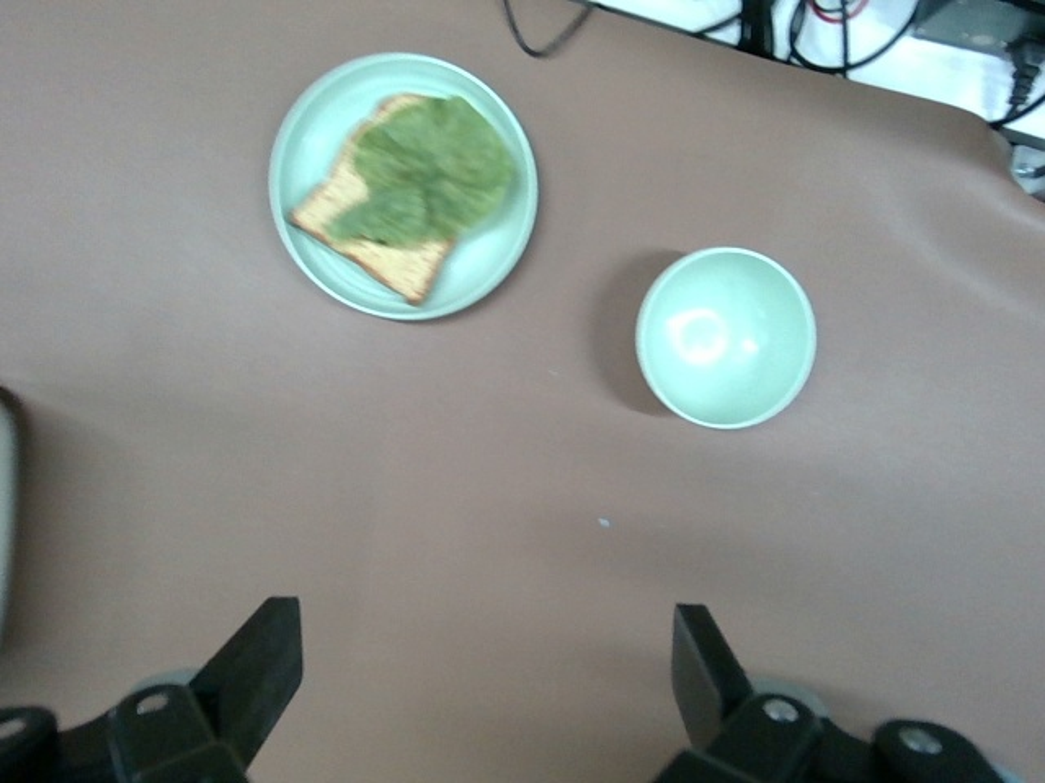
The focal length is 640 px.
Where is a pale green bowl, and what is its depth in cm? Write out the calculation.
Pixel: (727, 325)
Edges: (726, 248), (726, 428)
Size in the image = 428 − 248 = 180 px
Physical size ≈ 13.7 cm
Distance = focal length × physical size ÷ size in the image = 640 × 13.7 ÷ 180 = 48.7 cm
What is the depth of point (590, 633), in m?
0.537
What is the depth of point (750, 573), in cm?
54.2
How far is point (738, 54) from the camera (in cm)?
51.2
